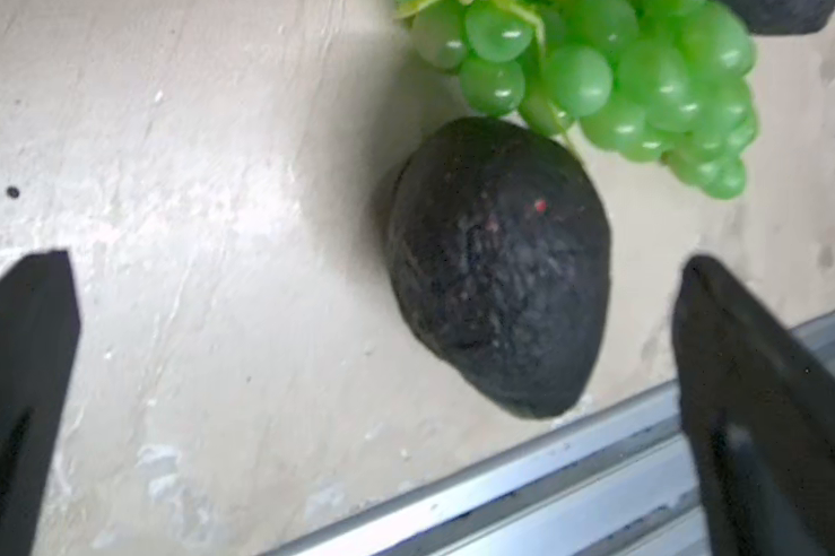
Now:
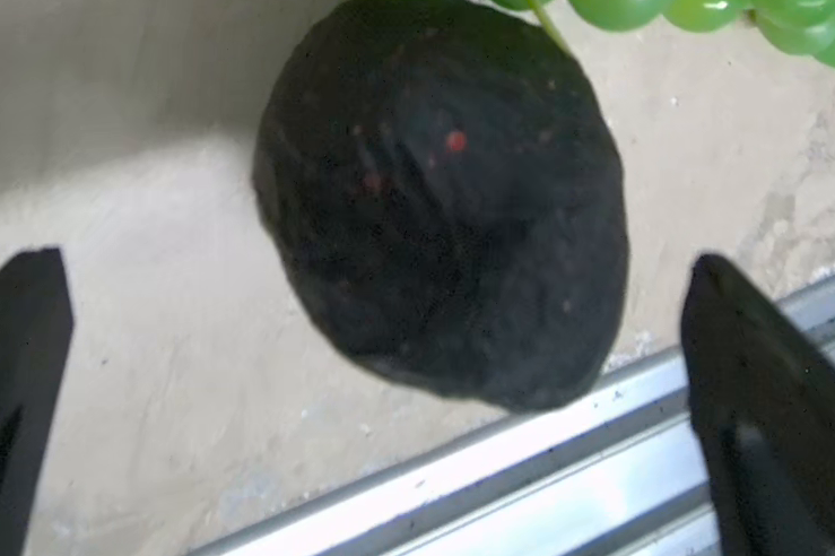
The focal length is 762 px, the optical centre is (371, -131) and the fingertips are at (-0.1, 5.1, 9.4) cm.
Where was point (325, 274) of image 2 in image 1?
[447, 290]
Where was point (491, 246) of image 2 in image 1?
[557, 273]
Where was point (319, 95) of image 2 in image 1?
[454, 175]
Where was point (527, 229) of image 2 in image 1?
[575, 265]
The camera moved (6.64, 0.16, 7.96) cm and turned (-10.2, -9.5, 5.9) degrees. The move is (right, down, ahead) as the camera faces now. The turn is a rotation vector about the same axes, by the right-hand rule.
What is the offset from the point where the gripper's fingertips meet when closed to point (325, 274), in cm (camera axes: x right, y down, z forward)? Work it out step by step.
Same point in image 1: (447, 290)
Lens distortion: small
Corrected for the turn = (447, 290) rotated by (10.2, 9.5, -5.9) degrees = (602, 122)
Parallax in x = 602 - 325 = 277 px
Pixels from centre = 602 - 371 = 231 px
Depth = (focal length * move right - pixels from centre * move ahead) / parallax = (762 * 6.64 - 231 * 7.96) / 277 = (5059.68 - 1838.76) / 277 = 3220.92 / 277 = 11.6 cm
Right of the camera: about -0.7 cm
Down from the camera: about 5.8 cm
Offset = (right, down, depth) - fingertips = (-0.7, 5.8, 11.6) - (-0.1, 5.1, 9.4) = (-0.6, 0.7, 2.2) cm
Between the fingers? no
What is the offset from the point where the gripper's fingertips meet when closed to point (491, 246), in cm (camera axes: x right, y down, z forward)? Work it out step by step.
Same point in image 1: (557, 273)
Lens distortion: small
Corrected for the turn = (557, 273) rotated by (10.2, 9.5, -5.9) degrees = (713, 104)
Parallax in x = 713 - 491 = 222 px
Pixels from centre = 713 - 371 = 342 px
Depth = (focal length * move right - pixels from centre * move ahead) / parallax = (762 * 6.64 - 342 * 7.96) / 222 = (5059.68 - 2722.32) / 222 = 2337.36 / 222 = 10.5 cm
Right of the camera: about 1.7 cm
Down from the camera: about 4.9 cm
Offset = (right, down, depth) - fingertips = (1.7, 4.9, 10.5) - (-0.1, 5.1, 9.4) = (1.8, -0.2, 1.1) cm
Between the fingers? maybe
